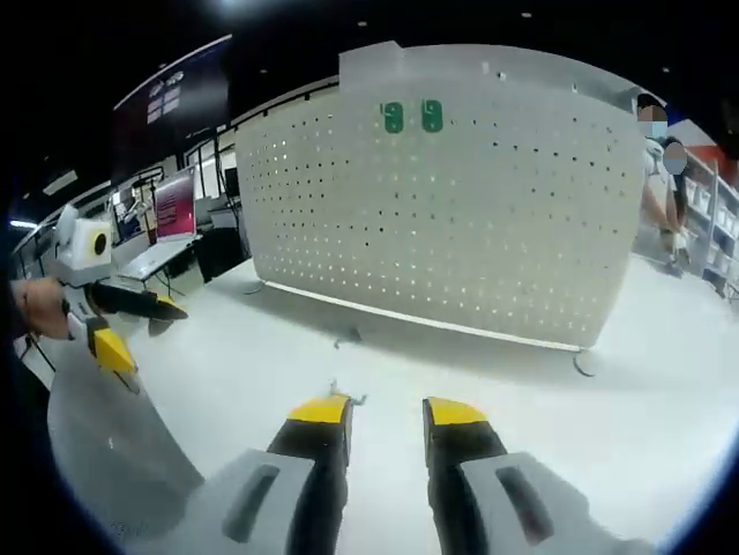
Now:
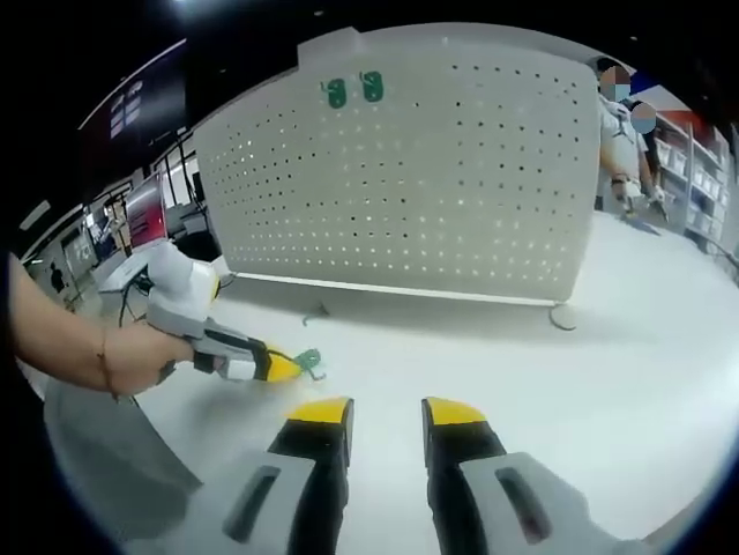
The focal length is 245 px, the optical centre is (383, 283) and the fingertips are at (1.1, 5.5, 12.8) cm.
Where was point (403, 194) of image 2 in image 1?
[444, 227]
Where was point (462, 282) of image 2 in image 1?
[487, 318]
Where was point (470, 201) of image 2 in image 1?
[508, 241]
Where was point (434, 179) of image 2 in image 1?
[476, 216]
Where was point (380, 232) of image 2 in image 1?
[413, 262]
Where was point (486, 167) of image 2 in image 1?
[527, 210]
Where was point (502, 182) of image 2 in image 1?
[541, 227]
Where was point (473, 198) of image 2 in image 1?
[512, 238]
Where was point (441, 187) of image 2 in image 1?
[482, 225]
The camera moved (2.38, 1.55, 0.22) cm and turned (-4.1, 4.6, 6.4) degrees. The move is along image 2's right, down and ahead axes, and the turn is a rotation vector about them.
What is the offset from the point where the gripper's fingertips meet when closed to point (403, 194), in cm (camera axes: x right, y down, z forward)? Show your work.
Match in image 1: (444, 227)
Lens distortion: too large to triangulate
Estimated depth: about 30.9 cm
Right of the camera: about 2.6 cm
Down from the camera: about -11.7 cm
Offset = (right, down, depth) - fingertips = (2.6, -11.7, 30.9) - (1.1, 5.5, 12.8) = (1.5, -17.2, 18.1) cm
Between the fingers? no
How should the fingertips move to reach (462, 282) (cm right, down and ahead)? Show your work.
Match in image 1: (487, 318)
Lens distortion: too large to triangulate
Estimated depth: about 35.5 cm
Right of the camera: about 11.8 cm
Down from the camera: about -0.1 cm
Offset = (right, down, depth) - fingertips = (11.8, -0.1, 35.5) - (1.1, 5.5, 12.8) = (10.7, -5.6, 22.7) cm
Between the fingers? no
